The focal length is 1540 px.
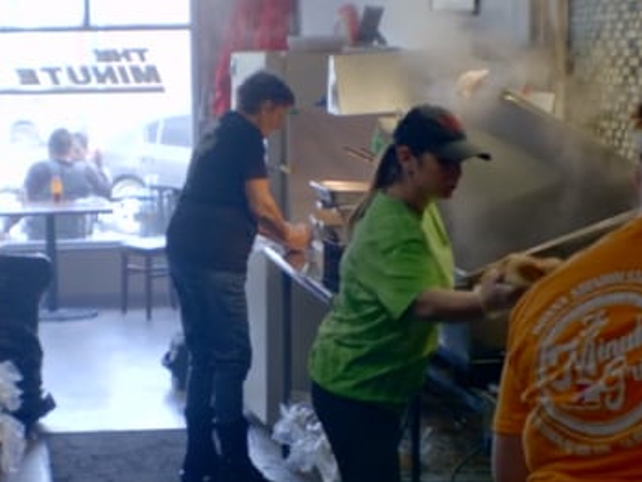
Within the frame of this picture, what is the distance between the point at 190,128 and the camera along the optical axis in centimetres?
1025

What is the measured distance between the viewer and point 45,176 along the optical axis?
9.66m

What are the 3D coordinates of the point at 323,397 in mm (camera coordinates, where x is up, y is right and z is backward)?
(-364, 5, -3569)

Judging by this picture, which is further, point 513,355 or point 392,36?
point 392,36

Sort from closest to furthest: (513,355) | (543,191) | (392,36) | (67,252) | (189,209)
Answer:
(513,355) → (543,191) → (189,209) → (392,36) → (67,252)

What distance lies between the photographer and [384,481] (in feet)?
11.6

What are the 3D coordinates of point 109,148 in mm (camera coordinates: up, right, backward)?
(622, -1431, -10358)

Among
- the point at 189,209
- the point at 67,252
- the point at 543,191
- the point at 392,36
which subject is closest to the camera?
the point at 543,191

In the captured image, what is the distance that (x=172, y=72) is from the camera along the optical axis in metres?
10.2

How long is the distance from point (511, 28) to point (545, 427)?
3277 mm

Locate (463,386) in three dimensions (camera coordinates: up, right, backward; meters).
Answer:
(-0.35, 0.34, -3.70)

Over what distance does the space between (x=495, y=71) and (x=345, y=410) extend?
1738 millimetres

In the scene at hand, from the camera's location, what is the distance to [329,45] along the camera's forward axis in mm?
7112

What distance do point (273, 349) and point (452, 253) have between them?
6.44 ft

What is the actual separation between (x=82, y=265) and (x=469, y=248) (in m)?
6.37

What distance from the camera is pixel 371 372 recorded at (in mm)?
3467

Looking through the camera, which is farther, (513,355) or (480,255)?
(480,255)

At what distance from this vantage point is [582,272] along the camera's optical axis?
1.92 meters

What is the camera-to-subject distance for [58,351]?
27.7 ft

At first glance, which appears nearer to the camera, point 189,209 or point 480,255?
point 480,255

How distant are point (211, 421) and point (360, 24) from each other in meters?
2.00

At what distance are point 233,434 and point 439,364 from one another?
5.66 feet

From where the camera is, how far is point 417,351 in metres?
3.48
